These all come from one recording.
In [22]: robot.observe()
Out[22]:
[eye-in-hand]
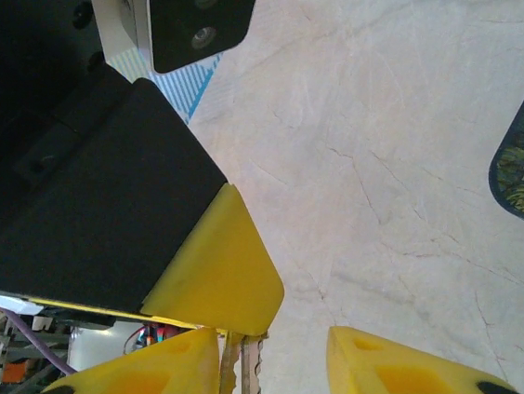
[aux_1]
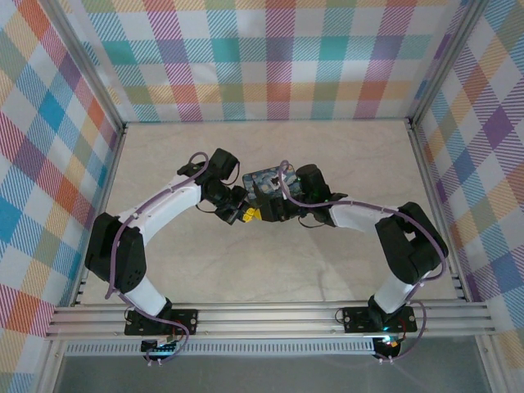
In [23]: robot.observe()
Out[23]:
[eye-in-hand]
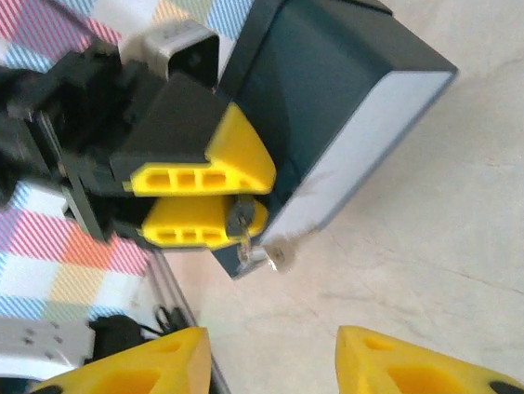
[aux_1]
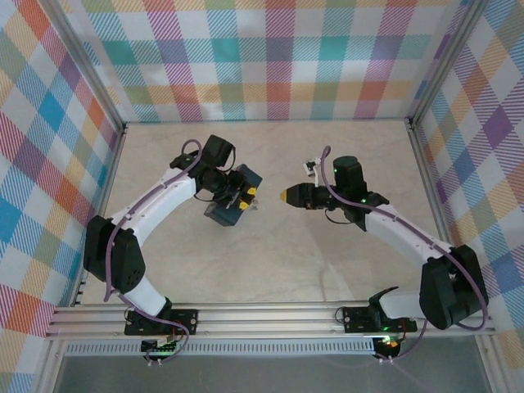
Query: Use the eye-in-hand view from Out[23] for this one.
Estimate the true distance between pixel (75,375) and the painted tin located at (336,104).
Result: 13.4 centimeters.
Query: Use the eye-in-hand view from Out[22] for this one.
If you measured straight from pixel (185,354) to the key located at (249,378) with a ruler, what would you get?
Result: 2.7 centimeters.
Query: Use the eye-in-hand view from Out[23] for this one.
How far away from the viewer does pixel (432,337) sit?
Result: 25.3 centimeters.
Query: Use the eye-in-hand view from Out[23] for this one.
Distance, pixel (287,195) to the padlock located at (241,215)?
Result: 3.1 centimeters.
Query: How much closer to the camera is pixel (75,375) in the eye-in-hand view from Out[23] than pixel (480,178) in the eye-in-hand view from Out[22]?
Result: 12.0 centimeters.
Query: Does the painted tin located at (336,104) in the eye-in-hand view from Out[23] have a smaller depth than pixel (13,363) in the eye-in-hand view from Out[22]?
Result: Yes.
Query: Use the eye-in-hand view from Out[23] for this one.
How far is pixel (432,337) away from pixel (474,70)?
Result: 20.8 centimeters.
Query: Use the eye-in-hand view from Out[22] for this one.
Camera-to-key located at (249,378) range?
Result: 9.4 centimeters.
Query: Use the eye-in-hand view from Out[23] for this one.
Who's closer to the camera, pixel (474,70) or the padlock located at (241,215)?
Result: The padlock located at (241,215).
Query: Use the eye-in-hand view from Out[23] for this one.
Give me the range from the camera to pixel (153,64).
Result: 20.6 centimeters.
